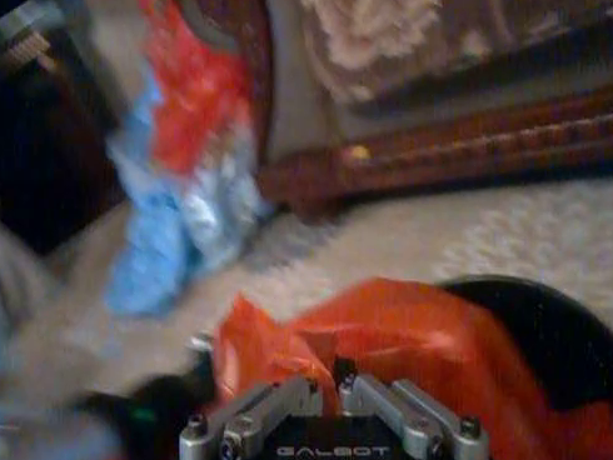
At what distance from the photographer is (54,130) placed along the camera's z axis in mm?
1909

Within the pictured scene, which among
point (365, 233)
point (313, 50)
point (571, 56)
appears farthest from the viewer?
point (365, 233)

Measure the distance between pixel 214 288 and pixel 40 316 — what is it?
0.840 metres

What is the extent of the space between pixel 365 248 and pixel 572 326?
597 millimetres

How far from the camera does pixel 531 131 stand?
2.206 feet

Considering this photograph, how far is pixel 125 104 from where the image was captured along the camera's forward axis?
2226 mm

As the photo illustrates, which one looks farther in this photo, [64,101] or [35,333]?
[64,101]

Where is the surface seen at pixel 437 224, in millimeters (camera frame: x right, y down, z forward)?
(269, -9, 843)

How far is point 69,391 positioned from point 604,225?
1.190 metres

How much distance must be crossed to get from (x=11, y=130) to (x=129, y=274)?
1.168 metres

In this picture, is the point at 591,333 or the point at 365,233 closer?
the point at 591,333

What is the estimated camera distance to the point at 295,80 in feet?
2.734

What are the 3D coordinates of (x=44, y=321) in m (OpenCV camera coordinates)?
(-0.923, 0.243, 1.403)

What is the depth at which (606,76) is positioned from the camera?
0.599m

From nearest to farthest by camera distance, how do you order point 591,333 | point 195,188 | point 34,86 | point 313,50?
point 591,333 < point 313,50 < point 195,188 < point 34,86

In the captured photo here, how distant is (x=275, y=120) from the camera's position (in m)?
0.912

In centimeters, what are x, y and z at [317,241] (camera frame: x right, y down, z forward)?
(2.6, 2.2, 99.4)

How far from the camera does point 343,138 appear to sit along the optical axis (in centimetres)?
86.1

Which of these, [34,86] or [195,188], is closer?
[195,188]

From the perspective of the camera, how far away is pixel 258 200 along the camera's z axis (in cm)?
107.7

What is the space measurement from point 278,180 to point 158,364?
0.433m

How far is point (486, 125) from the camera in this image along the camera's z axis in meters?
0.707

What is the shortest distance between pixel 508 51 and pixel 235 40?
0.527m
